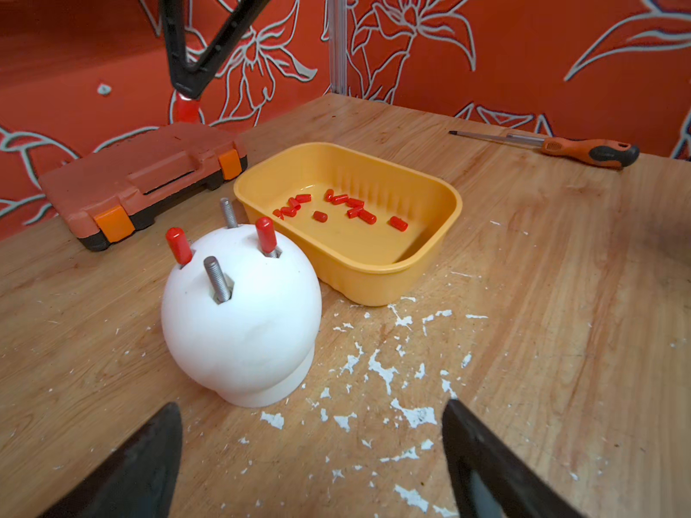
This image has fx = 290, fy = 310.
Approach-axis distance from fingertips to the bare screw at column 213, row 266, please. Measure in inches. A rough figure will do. 3 inches or so.
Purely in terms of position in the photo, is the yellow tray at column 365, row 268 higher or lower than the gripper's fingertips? The yellow tray at column 365, row 268 is higher in the photo.
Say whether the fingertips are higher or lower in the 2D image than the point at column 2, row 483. The fingertips are higher in the 2D image.
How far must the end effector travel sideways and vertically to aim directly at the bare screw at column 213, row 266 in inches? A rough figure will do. Jog 2 inches to the left and 0 inches up.
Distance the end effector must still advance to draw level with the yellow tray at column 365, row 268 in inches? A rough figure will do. 6 inches along the approach axis.
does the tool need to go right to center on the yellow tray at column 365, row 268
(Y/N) Y
